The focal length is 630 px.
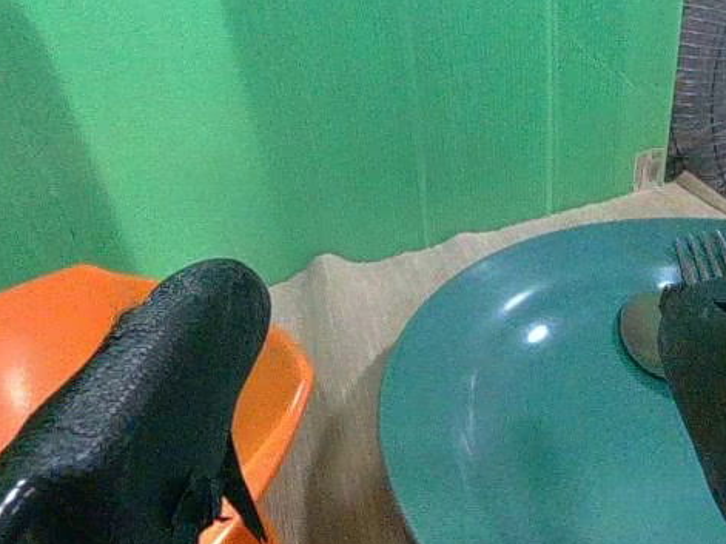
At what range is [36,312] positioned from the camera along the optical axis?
0.257m

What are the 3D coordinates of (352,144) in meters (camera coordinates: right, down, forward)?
(-0.005, -0.067, 0.328)

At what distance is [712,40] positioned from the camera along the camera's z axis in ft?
1.642

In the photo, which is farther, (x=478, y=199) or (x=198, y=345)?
(x=478, y=199)

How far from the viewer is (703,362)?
0.085m

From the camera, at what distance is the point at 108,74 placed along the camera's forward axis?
0.963ft

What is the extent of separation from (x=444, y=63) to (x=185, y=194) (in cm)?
14.9

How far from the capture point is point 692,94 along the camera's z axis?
1.724 ft

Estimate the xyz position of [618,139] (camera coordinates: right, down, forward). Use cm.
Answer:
(15.2, -7.9, 35.8)

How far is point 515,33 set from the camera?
1.034 ft

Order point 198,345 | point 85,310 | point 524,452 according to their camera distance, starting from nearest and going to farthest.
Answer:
point 198,345, point 524,452, point 85,310

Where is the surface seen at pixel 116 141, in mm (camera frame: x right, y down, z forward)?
(-118, -64, 308)

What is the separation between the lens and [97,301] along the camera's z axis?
0.261 meters

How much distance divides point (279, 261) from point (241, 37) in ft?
0.394

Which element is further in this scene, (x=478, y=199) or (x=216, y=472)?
(x=478, y=199)

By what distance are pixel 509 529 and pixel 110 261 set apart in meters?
0.245

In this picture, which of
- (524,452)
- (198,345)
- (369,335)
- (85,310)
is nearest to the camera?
(198,345)

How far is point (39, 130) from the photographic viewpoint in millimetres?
300

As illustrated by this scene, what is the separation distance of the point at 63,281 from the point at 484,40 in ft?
0.742

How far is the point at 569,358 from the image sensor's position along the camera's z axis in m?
0.247

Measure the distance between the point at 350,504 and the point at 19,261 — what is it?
8.59 inches

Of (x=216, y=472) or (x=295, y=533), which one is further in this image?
(x=295, y=533)

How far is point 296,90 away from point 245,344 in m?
0.239
